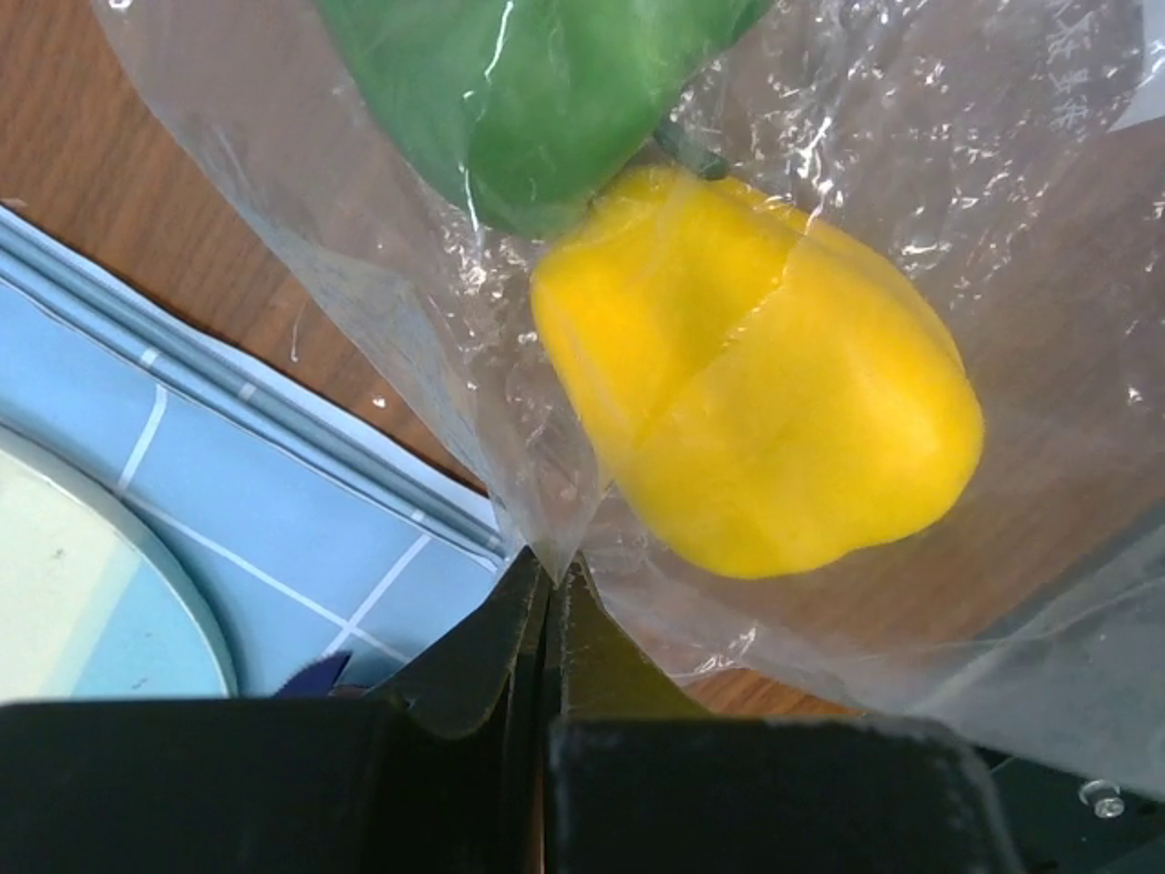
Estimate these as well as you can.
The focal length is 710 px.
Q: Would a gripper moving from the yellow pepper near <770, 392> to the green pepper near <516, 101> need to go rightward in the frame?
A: no
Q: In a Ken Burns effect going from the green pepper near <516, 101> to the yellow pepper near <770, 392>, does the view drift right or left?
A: right
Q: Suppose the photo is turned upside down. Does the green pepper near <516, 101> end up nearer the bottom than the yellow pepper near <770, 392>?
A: yes
